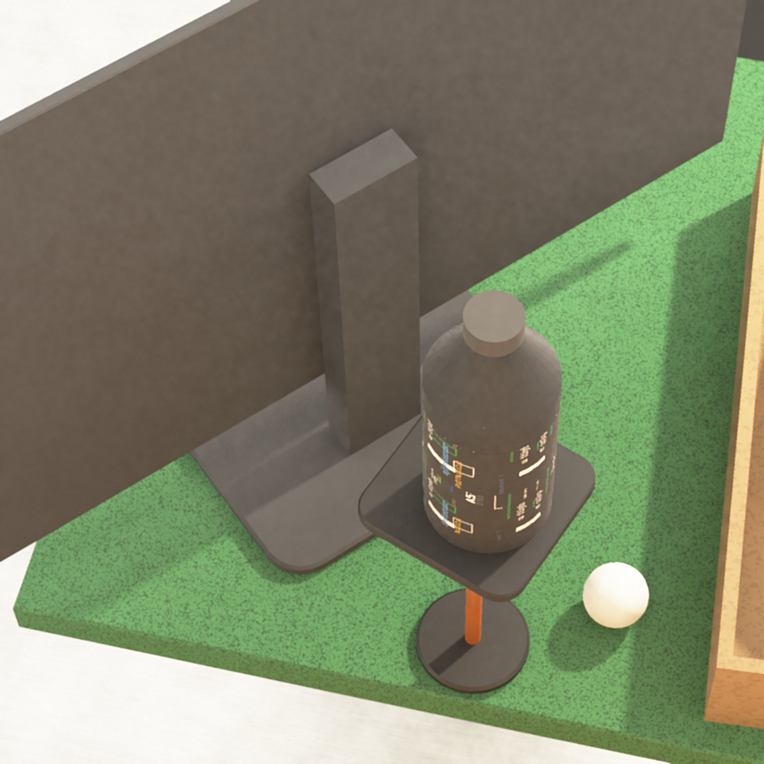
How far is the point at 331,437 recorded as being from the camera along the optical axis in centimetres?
147.0

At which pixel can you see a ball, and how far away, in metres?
(615, 595), 1.374 metres

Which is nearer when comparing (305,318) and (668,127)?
(305,318)

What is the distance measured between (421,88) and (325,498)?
311mm

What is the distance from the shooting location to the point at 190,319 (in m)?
1.284

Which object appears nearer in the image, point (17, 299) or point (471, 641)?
point (17, 299)

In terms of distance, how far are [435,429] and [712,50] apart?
40.1cm

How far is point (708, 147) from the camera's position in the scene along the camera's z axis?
1.506m

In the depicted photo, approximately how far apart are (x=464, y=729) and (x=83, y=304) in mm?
1118

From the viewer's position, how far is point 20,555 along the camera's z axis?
2347 mm

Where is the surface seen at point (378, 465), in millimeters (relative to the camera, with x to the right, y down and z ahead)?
(-2, 54, 1458)

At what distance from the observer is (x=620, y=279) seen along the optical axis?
5.062ft

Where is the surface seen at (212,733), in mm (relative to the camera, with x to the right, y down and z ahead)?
(-167, 346, 2237)

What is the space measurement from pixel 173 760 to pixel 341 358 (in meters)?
0.951

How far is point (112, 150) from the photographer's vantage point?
1.129 m

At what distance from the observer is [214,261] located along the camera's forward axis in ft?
4.118

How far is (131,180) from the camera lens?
115.6 cm

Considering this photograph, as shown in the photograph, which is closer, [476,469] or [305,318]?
[476,469]
